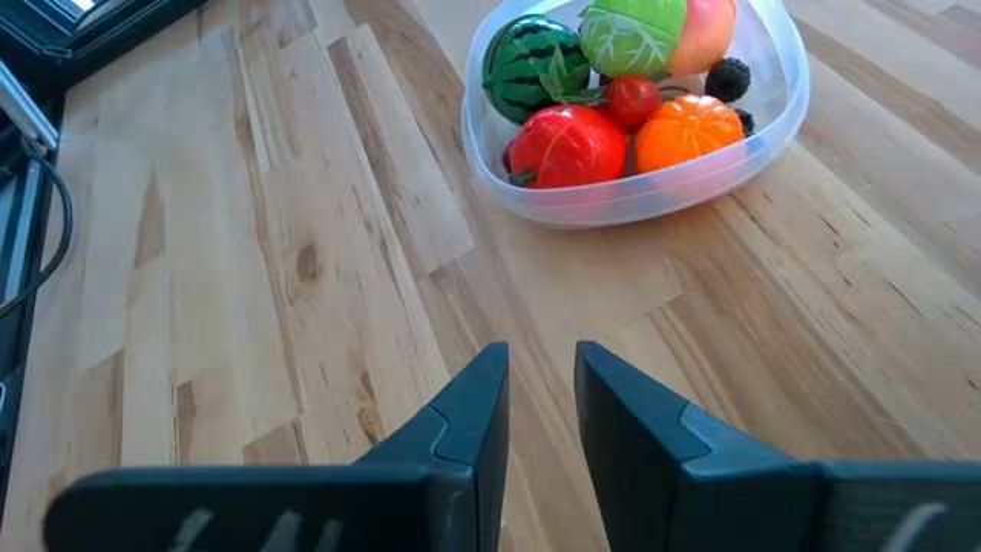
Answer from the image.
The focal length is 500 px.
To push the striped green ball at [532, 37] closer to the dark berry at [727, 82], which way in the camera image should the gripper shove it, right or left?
Right
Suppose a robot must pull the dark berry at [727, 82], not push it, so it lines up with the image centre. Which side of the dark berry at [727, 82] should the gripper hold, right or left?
Left
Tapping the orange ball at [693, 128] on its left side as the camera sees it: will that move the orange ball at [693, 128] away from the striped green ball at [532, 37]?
Yes
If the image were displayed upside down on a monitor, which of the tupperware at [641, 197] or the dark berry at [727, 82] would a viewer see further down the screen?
The dark berry
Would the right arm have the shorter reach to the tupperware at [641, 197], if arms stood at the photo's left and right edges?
Yes
